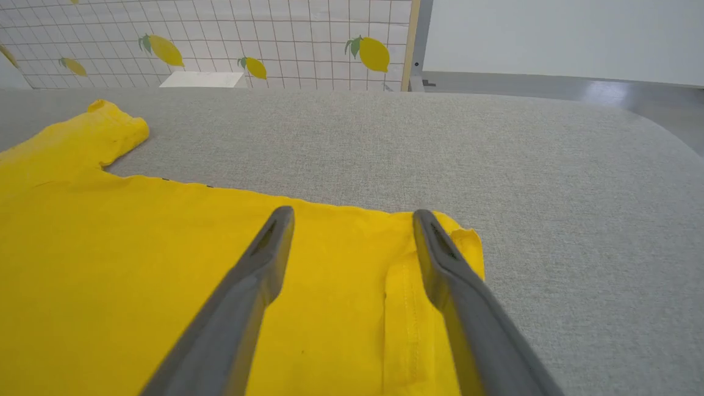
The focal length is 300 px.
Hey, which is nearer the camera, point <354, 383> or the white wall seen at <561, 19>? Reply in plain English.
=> Comparing point <354, 383> and the white wall seen at <561, 19>, the smaller distance from the camera belongs to point <354, 383>.
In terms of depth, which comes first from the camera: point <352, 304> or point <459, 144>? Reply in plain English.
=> In this photo, of point <352, 304> and point <459, 144>, the one closer to the camera is point <352, 304>.
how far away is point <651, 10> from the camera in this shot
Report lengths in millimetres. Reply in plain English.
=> From the lens, point <651, 10> is about 811 mm away.
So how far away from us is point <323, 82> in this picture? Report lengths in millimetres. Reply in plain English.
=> Looking through the camera, point <323, 82> is about 854 mm away.
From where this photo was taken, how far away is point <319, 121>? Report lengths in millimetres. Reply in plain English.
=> By my estimate, point <319, 121> is 313 mm from the camera.
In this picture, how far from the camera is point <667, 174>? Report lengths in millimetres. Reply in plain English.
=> The depth of point <667, 174> is 275 mm.
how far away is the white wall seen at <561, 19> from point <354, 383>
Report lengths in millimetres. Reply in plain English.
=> The Euclidean distance from point <354, 383> to the white wall seen at <561, 19> measures 1105 mm.
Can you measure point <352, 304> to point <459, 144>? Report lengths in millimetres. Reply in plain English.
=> A straight line from point <352, 304> to point <459, 144> would be 186 mm long.
